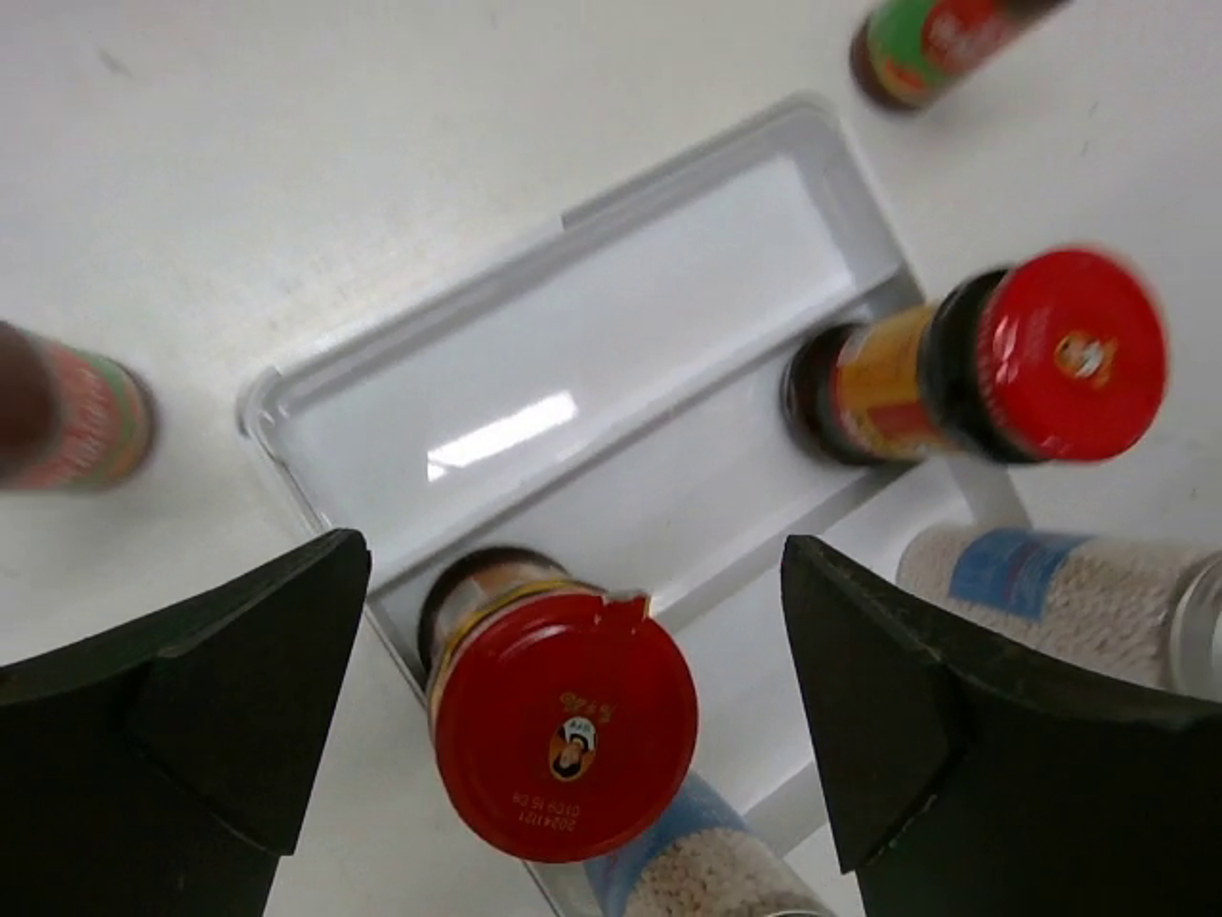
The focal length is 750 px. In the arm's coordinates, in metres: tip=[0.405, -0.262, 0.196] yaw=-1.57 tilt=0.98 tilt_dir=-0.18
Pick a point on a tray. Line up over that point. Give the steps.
Tray: at (569, 405)
Spot straight below the gripper: (485, 536)
Gap right in the picture ≈ 0.035 m
Gap up in the picture ≈ 0.054 m
Picture right, in the arm's axes = (cos(yaw), sin(yaw)) = (cos(-1.57), sin(-1.57)) = (0.001, -1.000)
Picture up, in the arm's axes = (-sin(yaw), cos(yaw)) = (1.000, 0.001)
Move = gap right × picture right + gap up × picture up = 0.035 × (0.001, -1.000) + 0.054 × (1.000, 0.001) = (0.054, -0.035) m
New position = tip + move = (0.405, -0.262) + (0.054, -0.035) = (0.459, -0.297) m
Distance to move = √(0.054² + (-0.035)²) = 0.064 m
Already lined up (within 0.02 m)? 0.064 ≥ 0.02, so no
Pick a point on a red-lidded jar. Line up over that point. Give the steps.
Red-lidded jar: at (562, 692)
Spot straight below the gripper: (485, 536)
Gap right in the picture ≈ 0.005 m
Gap up in the picture ≈ -0.035 m
Picture right, in the arm's axes = (cos(yaw), sin(yaw)) = (cos(-1.57), sin(-1.57)) = (0.001, -1.000)
Picture up, in the arm's axes = (-sin(yaw), cos(yaw)) = (1.000, 0.001)
Move = gap right × picture right + gap up × picture up = 0.005 × (0.001, -1.000) + (-0.035) × (1.000, 0.001) = (-0.035, -0.005) m
New position = tip + move = (0.405, -0.262) + (-0.035, -0.005) = (0.370, -0.267) m
Distance to move = √((-0.035)² + (-0.005)²) = 0.035 m
Already lined up (within 0.02 m)? 0.035 ≥ 0.02, so no
